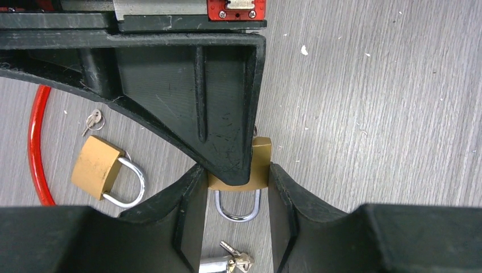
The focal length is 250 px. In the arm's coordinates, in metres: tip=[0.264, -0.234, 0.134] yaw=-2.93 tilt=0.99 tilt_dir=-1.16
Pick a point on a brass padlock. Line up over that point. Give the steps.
Brass padlock: at (262, 162)
Going straight down, the gripper lands at: (235, 167)
Offset right in the picture ≈ 0.018 m
Offset up in the picture ≈ 0.003 m
Picture right, in the arm's axes = (cos(yaw), sin(yaw)) = (cos(-2.93), sin(-2.93)) = (-0.978, -0.210)
Picture up, in the arm's axes = (-sin(yaw), cos(yaw)) = (0.210, -0.978)
Move = offset right × picture right + offset up × picture up = 0.018 × (-0.978, -0.210) + 0.003 × (0.210, -0.978) = (-0.017, -0.007) m
Goal = tip + move = (0.264, -0.234) + (-0.017, -0.007) = (0.247, -0.241) m
Length of the move = √((-0.017)² + (-0.007)²) = 0.018 m
Lined up before the move (within 0.02 m)? 0.018 < 0.02, so yes
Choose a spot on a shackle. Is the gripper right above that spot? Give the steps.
Shackle: at (237, 209)
Going straight down, the gripper lands at: (235, 167)
Offset right in the picture ≈ -0.034 m
Offset up in the picture ≈ -0.049 m
Picture right, in the arm's axes = (cos(yaw), sin(yaw)) = (cos(-2.93), sin(-2.93)) = (-0.978, -0.210)
Picture up, in the arm's axes = (-sin(yaw), cos(yaw)) = (0.210, -0.978)
Move = offset right × picture right + offset up × picture up = -0.034 × (-0.978, -0.210) + (-0.049) × (0.210, -0.978) = (0.023, 0.055) m
Goal = tip + move = (0.264, -0.234) + (0.023, 0.055) = (0.287, -0.179) m
Length of the move = √(0.023² + 0.055²) = 0.060 m
Lined up (within 0.02 m)? 0.060 ≥ 0.02, so no
